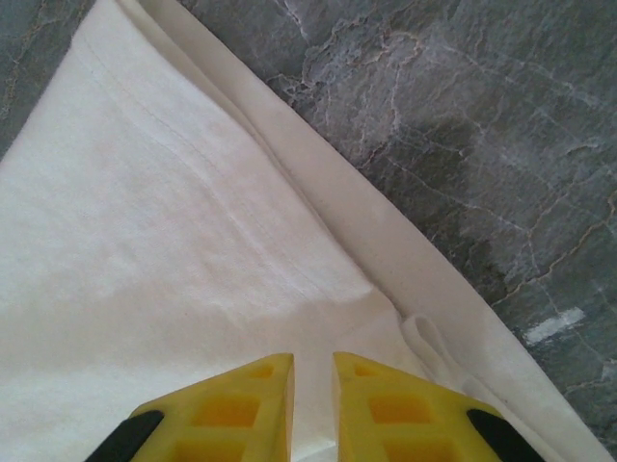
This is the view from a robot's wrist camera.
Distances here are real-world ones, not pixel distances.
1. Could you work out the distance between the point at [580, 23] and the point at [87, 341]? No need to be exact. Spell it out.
seventeen centimetres
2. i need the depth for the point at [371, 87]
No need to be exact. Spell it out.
ten centimetres
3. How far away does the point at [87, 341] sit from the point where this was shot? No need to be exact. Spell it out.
thirteen centimetres
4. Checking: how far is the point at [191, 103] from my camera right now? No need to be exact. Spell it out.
eleven centimetres
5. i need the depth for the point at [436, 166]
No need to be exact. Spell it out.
ten centimetres
